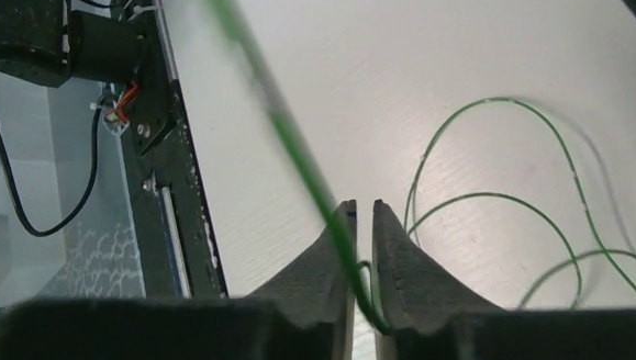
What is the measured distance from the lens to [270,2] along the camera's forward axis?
1.163ft

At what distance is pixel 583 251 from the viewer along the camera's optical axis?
7.58 inches

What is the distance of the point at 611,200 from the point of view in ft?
0.608

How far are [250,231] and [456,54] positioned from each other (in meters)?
0.202

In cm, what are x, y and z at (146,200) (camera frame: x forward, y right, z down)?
(47.7, -16.3, 1.9)

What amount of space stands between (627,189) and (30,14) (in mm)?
436

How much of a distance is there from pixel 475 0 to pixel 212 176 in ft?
0.832

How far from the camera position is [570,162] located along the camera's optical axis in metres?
0.197

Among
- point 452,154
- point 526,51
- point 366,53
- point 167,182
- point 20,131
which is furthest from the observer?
point 20,131

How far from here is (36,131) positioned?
2.251 feet

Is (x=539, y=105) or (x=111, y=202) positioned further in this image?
(x=111, y=202)

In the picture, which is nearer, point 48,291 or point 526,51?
point 526,51

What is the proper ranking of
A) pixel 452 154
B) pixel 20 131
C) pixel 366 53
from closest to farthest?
pixel 452 154 → pixel 366 53 → pixel 20 131

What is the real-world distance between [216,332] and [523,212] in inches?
8.13

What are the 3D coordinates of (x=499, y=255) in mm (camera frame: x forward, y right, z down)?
(221, 87, 36)

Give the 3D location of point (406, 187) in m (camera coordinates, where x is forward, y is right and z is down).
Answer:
(0.261, 0.050, 0.004)

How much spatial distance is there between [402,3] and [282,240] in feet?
0.577

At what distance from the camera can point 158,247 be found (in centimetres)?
45.6

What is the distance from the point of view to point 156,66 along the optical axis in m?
0.463

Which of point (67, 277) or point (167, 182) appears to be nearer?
point (167, 182)

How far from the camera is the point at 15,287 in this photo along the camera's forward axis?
0.651 metres

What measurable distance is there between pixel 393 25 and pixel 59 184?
55.4cm

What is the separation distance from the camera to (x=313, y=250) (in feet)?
0.345
